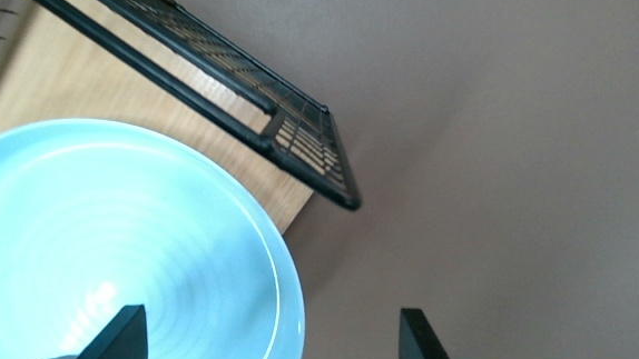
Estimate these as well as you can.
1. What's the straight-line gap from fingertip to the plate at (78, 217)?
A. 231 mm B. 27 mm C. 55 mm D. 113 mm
D
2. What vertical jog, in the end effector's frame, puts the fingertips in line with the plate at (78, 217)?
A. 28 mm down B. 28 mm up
B
